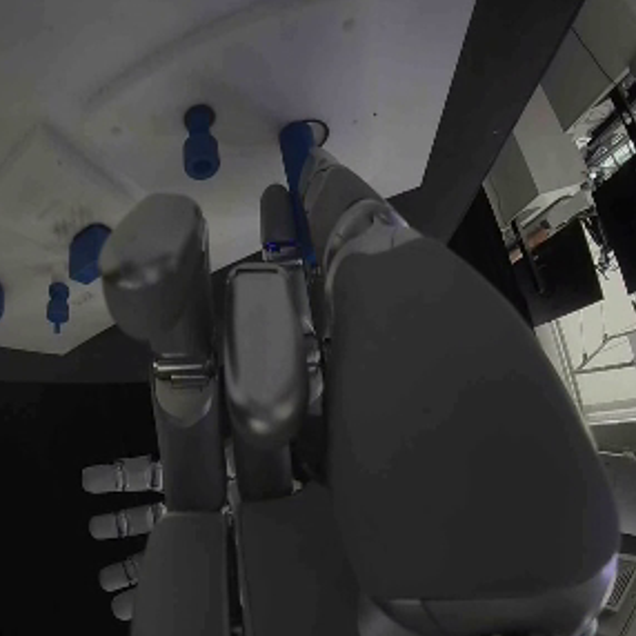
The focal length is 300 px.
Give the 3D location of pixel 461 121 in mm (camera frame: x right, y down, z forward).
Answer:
(93, -107, 168)

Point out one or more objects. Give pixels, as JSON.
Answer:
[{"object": "small blue peg", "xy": [296, 194]}]

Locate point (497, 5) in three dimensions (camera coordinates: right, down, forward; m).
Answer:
(0.075, -0.115, 0.089)

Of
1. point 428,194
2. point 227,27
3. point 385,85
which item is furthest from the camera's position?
point 428,194

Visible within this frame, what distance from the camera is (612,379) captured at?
8.119 feet

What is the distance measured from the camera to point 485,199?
1.258 metres

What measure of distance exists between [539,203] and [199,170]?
162.4 cm

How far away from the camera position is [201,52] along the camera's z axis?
8.1 cm

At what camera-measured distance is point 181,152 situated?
0.382ft

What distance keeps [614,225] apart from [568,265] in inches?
17.75

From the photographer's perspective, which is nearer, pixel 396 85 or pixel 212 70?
pixel 212 70

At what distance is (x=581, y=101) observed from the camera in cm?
59.3

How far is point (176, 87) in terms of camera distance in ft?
0.291

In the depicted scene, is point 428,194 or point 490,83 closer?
point 490,83

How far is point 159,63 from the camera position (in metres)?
0.079

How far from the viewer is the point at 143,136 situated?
0.101 meters

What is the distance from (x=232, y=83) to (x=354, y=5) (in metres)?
0.049

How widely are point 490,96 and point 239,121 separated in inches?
6.10
